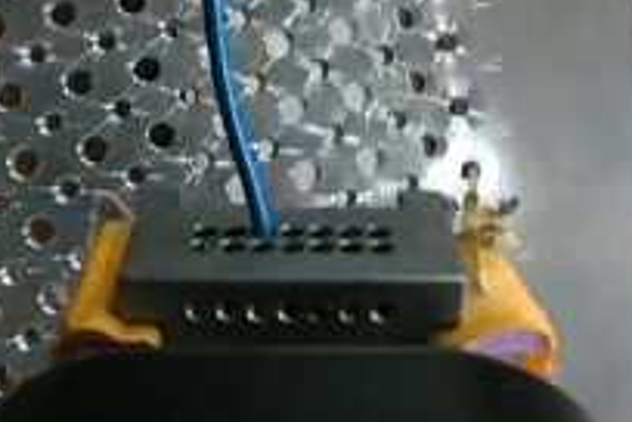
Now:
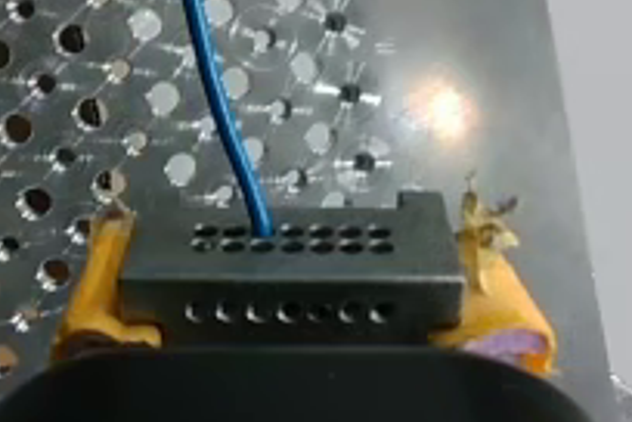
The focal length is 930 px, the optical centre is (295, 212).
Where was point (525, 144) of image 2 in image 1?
[628, 219]
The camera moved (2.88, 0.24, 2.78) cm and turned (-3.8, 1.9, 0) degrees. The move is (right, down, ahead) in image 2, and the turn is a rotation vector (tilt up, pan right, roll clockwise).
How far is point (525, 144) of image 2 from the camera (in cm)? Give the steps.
Match in image 1: (628, 219)
Lens distortion: small
Corrected for the turn = (628, 219) rotated by (3.8, -1.9, 0) degrees = (594, 158)
Disparity in x = 594 − 525 = 69 px
Pixels from centre = 594 − 295 = 299 px
Depth = (focal length × move right − pixels from centre × move ahead) / disparity = (930 × 2.88 − 299 × 2.78) / 69 = (2678.4 − 831.22) / 69 = 1847.18 / 69 = 26.8 cm
